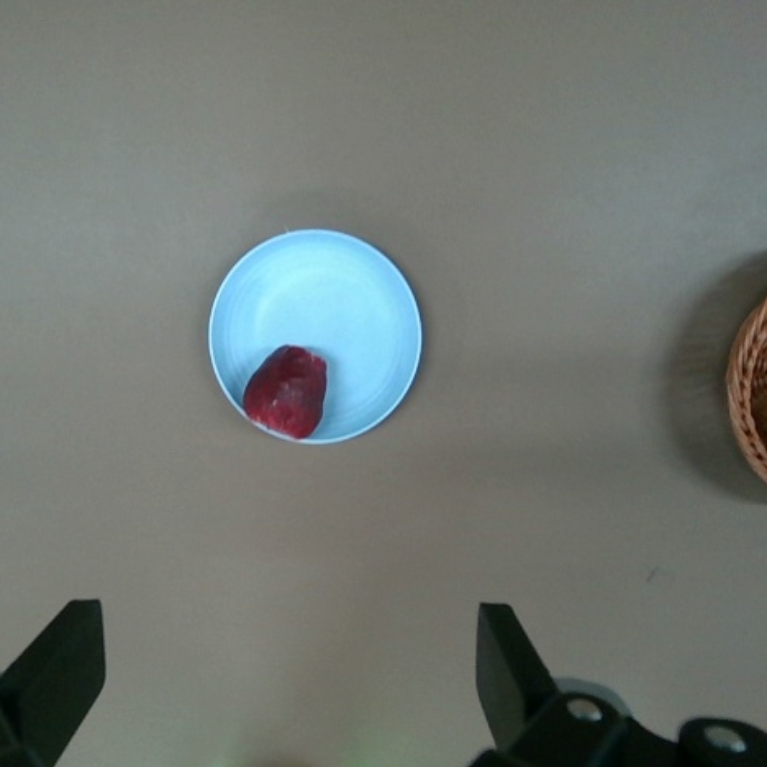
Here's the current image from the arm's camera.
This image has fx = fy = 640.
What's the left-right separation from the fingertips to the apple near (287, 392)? That's 2.8 cm left.
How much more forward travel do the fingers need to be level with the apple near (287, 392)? 40.2 cm along the approach axis.
